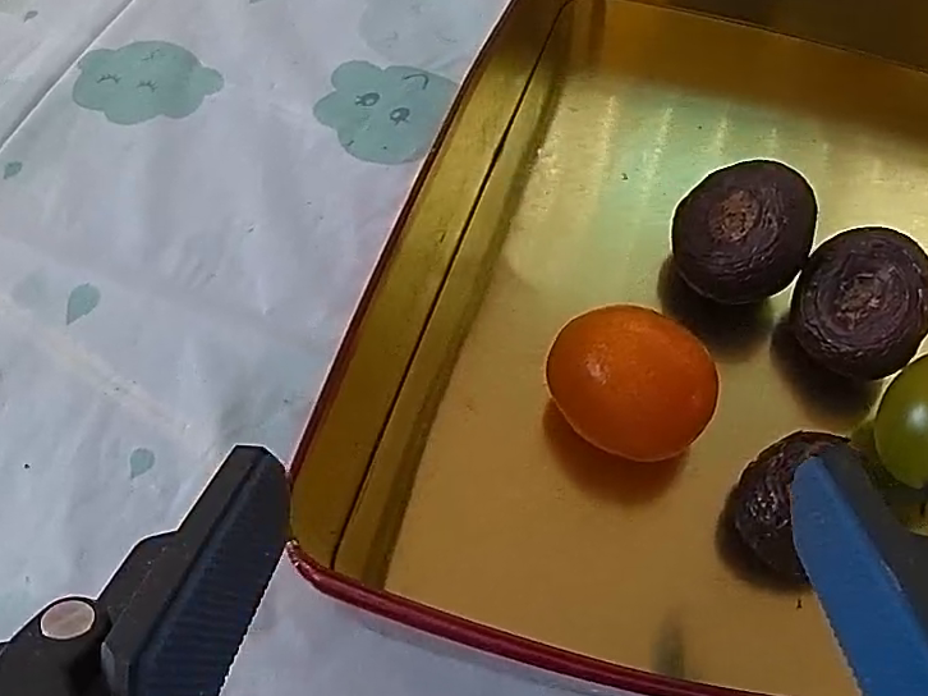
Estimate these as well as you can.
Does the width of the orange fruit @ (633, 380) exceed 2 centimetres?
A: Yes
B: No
A
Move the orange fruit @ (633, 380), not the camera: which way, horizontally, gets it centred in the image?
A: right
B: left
B
